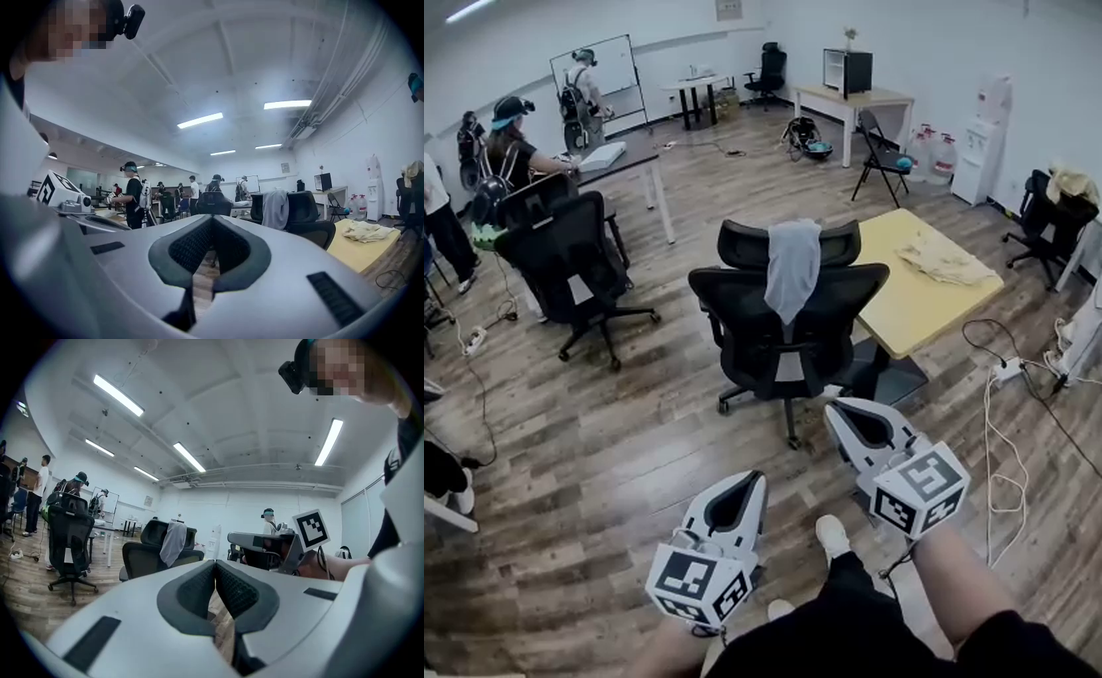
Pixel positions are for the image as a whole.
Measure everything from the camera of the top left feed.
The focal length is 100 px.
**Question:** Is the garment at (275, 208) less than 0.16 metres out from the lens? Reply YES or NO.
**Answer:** NO

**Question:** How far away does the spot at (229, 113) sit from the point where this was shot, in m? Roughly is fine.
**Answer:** 3.2 metres

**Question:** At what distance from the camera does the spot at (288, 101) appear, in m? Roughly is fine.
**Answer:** 1.7 metres

